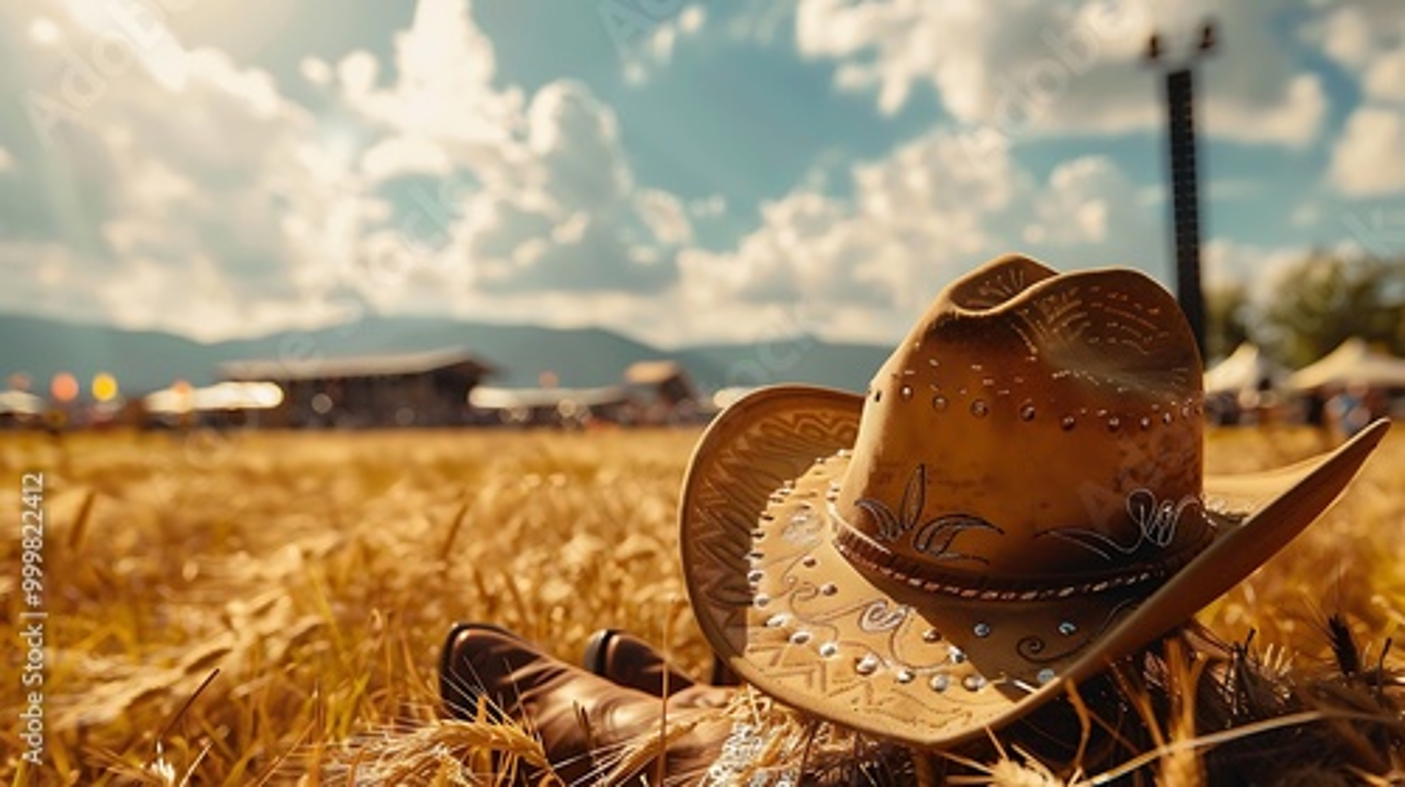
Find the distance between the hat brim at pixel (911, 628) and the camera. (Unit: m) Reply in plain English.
It's about 0.598 m away.
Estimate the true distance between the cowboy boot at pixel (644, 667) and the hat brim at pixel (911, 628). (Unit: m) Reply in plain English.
~0.320 m
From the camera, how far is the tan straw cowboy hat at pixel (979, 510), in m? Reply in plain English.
Around 0.602 m.
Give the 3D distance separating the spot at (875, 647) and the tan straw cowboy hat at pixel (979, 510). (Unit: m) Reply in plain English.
Approximately 0.084 m.
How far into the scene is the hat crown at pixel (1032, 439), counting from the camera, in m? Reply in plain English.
Estimated at 0.590 m.
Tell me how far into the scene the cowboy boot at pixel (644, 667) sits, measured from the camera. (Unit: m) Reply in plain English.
0.874 m, roughly.
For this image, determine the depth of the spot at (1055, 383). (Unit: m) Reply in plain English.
About 0.588 m.
